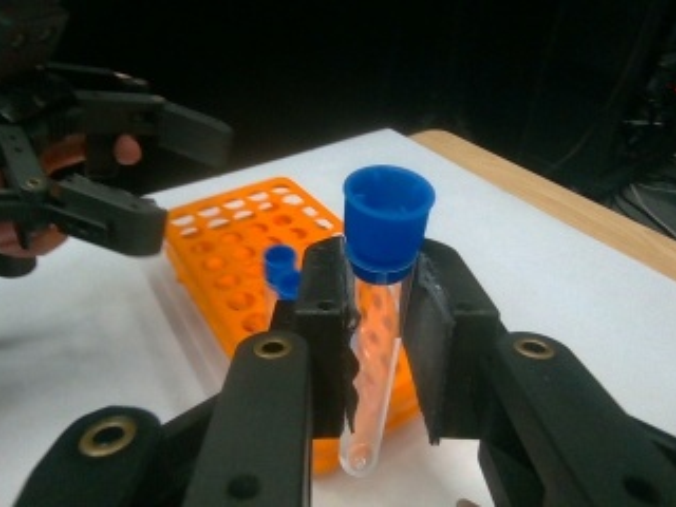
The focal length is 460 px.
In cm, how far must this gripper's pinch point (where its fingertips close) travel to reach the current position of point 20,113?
18.1

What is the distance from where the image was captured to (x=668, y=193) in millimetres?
1721

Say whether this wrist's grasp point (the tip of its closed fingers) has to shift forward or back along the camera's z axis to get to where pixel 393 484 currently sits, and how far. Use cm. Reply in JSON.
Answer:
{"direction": "forward", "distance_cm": 13.7}

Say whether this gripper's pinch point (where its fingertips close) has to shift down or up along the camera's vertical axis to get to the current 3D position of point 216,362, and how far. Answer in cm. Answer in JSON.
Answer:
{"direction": "down", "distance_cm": 6.6}

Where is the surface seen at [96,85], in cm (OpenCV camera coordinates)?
(-13.9, -9.7, 25.9)

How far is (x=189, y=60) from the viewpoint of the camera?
100.7 cm

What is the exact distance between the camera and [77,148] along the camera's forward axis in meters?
0.243

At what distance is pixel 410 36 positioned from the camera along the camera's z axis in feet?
4.756

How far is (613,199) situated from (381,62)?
3.237 feet

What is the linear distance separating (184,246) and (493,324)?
0.987 feet

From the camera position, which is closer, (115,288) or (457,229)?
(115,288)

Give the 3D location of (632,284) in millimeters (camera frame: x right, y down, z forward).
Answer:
(244, 25, 382)

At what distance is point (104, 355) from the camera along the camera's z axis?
31.5cm

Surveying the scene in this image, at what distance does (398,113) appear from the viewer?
5.225 ft

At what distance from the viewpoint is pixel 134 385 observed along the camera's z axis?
0.974ft

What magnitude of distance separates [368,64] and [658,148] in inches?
46.51

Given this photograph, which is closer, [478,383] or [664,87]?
[478,383]

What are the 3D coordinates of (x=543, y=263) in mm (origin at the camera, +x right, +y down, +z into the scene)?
(180, 8, 404)

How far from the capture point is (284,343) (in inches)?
2.83

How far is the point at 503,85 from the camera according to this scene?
1.439 meters

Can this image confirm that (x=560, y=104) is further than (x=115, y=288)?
Yes

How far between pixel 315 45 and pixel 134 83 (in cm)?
107.2

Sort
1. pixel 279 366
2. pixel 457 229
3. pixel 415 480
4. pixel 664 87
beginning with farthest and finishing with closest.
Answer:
1. pixel 664 87
2. pixel 457 229
3. pixel 415 480
4. pixel 279 366

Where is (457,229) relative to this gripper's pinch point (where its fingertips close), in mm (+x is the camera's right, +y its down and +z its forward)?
(108, -32, 332)

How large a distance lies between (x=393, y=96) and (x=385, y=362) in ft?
5.155

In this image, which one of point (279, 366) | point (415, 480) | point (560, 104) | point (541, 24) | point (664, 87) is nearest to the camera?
point (279, 366)

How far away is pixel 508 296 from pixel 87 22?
0.889 metres
